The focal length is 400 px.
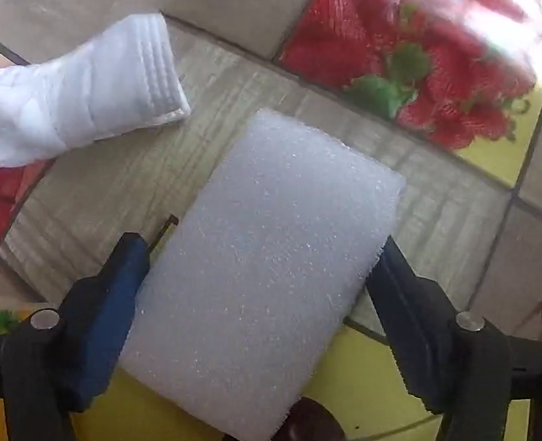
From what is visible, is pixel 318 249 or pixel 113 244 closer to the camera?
pixel 318 249

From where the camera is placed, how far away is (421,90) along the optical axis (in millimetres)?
135

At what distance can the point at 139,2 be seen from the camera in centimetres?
14.6

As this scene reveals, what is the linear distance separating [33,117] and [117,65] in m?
0.03

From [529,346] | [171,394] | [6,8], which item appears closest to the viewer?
[529,346]

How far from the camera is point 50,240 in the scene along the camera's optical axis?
5.17 inches

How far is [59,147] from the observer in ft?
0.40

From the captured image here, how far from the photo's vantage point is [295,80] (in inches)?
5.47

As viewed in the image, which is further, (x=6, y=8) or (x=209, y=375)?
(x=6, y=8)

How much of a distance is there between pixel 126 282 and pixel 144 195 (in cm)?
4.4

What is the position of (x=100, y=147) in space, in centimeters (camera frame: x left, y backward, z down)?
(6.3, -13.8, -2.5)

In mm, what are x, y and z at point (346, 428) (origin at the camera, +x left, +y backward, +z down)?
(-25, -118, 69)

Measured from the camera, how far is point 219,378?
10.2 centimetres

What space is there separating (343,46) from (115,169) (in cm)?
9.6

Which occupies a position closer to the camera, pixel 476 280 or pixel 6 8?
pixel 476 280

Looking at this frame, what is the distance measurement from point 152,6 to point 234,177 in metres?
0.09

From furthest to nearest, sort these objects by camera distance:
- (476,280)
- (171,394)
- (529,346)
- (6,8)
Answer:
(6,8) → (476,280) → (171,394) → (529,346)

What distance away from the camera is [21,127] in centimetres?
11.0

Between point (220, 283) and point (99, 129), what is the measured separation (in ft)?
0.21

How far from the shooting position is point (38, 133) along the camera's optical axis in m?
0.11

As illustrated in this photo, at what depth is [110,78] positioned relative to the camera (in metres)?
0.11

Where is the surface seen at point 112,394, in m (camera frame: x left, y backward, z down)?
(0.051, -0.120, 0.061)

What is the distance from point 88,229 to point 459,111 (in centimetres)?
14.1
